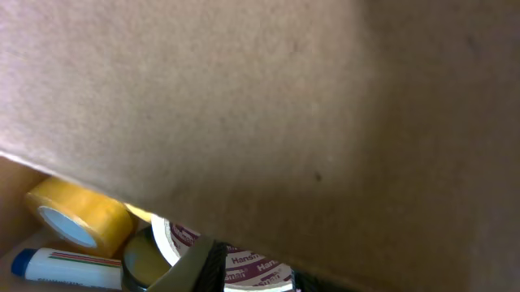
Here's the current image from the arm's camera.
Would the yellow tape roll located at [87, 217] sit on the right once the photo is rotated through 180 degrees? yes
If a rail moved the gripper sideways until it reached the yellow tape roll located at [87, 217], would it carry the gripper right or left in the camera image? left
